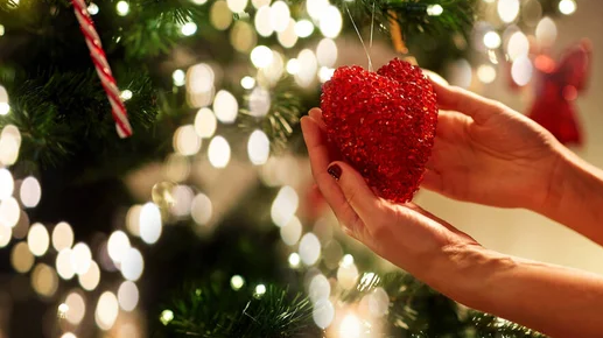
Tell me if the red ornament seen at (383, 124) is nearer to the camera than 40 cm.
No.
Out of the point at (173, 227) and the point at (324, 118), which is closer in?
The point at (324, 118).
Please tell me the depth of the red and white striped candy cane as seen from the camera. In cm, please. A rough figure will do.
64 cm.
